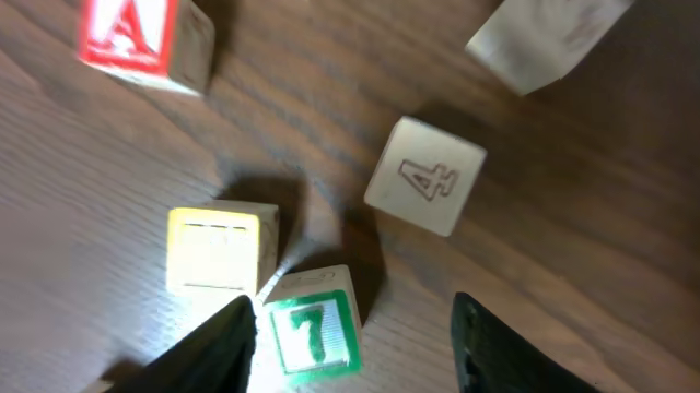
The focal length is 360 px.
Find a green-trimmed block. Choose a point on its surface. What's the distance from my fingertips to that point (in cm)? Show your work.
Where the fingertips would meet: pixel (345, 325), depth ≈ 9.5 cm
Green-trimmed block: pixel (312, 305), depth ≈ 11.7 cm
Ahead = object depth - fingertip depth = 11.7 - 9.5 = 2.2 cm
Right of the fingertips ≈ -1.1 cm
Down from the fingertips ≈ 0.1 cm
Straight-line distance = √(ahead² + right² + down²) = √(2.2² + (-1.1)² + 0.1²) = 2.5 cm
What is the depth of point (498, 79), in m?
0.14
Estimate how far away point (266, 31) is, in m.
0.14
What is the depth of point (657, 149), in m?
0.14
